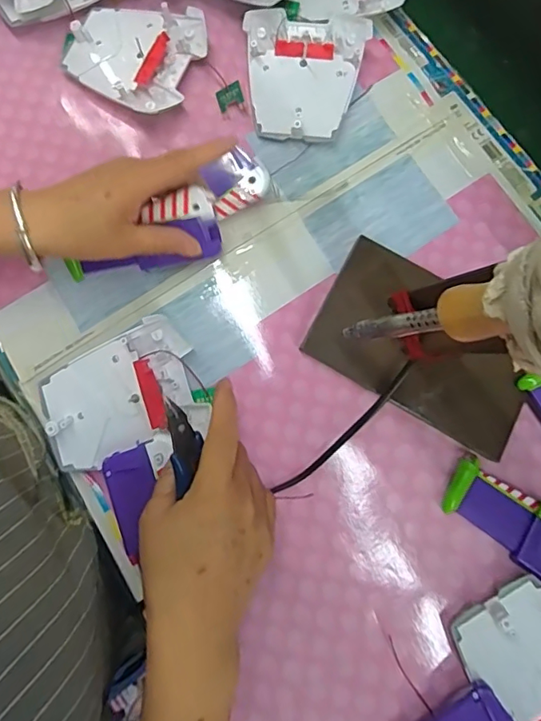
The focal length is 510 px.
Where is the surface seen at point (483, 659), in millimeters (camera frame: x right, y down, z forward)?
(133, 177, 389)

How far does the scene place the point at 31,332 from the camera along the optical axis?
0.383 m

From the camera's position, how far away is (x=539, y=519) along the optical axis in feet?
1.303

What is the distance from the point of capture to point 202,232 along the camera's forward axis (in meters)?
0.353

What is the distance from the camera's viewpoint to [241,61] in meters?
0.385

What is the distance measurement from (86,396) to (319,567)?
201 mm

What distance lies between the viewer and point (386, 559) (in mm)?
398

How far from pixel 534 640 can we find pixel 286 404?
0.210 meters

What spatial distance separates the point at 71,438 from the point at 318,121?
0.305 metres

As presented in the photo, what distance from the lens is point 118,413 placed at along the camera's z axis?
372 millimetres

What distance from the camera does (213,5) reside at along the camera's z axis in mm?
384

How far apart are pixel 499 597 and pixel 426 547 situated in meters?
0.049

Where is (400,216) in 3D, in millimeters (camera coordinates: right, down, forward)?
(105, -125, 403)

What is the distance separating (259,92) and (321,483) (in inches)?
12.06

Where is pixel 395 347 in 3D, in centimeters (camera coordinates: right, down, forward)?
(9.0, -1.9, 38.6)

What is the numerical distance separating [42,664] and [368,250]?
12.19 inches

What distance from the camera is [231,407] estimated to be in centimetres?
35.3

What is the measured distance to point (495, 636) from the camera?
38.4cm
